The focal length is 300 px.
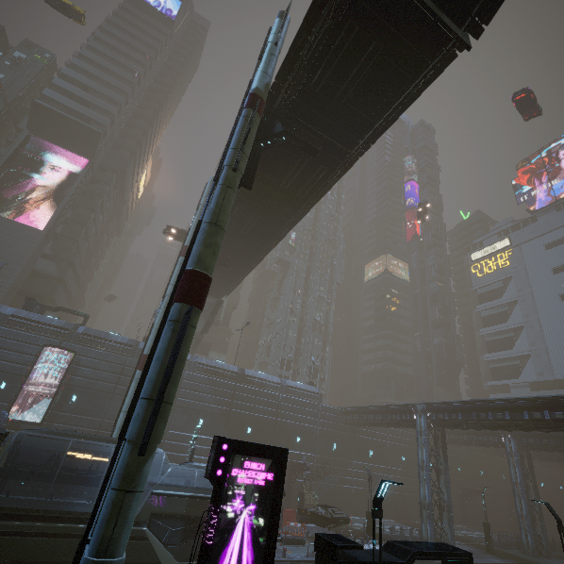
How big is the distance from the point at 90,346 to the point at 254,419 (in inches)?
757

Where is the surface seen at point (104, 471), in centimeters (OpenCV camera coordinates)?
(-905, 966, 1534)

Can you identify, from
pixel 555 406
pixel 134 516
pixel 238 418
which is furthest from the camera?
pixel 238 418

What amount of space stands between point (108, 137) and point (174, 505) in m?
57.5

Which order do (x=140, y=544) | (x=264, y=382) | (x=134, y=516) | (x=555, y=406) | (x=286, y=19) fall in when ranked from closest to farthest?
(x=134, y=516)
(x=140, y=544)
(x=286, y=19)
(x=555, y=406)
(x=264, y=382)

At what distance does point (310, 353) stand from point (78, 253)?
44.1 meters

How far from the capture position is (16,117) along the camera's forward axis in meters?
49.5

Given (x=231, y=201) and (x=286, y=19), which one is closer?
(x=231, y=201)

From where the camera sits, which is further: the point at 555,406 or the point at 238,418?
the point at 238,418

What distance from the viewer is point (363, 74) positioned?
41.9 feet

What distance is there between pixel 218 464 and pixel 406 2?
16078 mm

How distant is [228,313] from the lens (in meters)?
60.2

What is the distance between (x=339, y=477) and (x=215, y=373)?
20.4 metres

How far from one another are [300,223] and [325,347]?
28.7 m

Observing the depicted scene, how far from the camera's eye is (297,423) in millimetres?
37257

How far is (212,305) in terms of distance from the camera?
1455 inches

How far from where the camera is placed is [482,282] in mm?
72586

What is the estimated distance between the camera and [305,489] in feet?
114

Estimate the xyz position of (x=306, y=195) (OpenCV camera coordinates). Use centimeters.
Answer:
(159, -541, 1914)

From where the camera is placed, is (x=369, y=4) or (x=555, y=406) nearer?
(x=369, y=4)

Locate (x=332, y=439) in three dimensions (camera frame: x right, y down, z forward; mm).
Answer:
(6599, 20534, 38789)

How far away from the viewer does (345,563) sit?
27.3ft

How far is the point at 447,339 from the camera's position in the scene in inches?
2847
